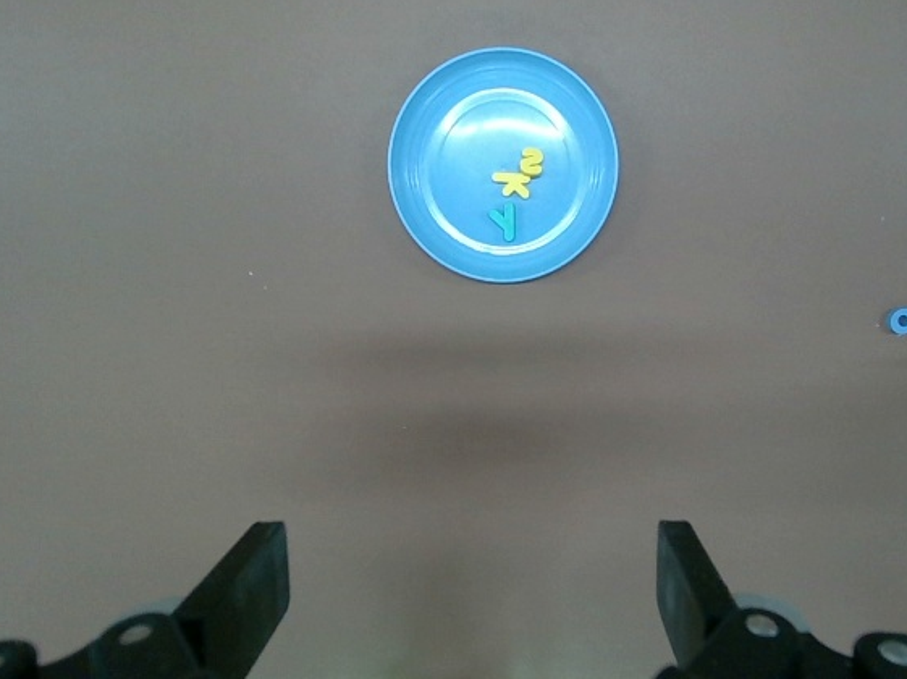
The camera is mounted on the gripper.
1. Give me the width of the blue plate at (503, 146), please. (Unit: inches) Format: JSON
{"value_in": 7.7}
2. What's the range from the camera to the blue plate at (503, 146), in inches? Format: JSON
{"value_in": 21.6}
